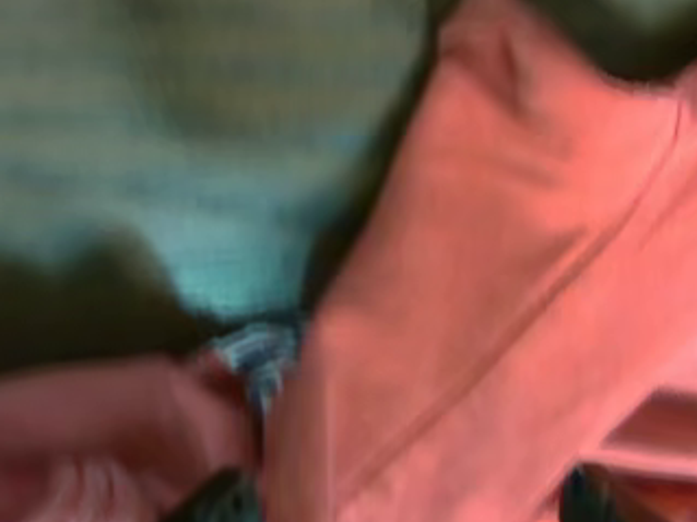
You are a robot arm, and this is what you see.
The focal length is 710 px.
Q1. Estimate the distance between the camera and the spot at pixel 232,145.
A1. 16.2 centimeters

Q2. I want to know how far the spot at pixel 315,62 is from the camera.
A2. 15.8 centimeters

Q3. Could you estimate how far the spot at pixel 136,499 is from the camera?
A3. 16.1 centimeters

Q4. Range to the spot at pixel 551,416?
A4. 16.6 centimeters

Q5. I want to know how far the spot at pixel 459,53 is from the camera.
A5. 15.1 centimeters

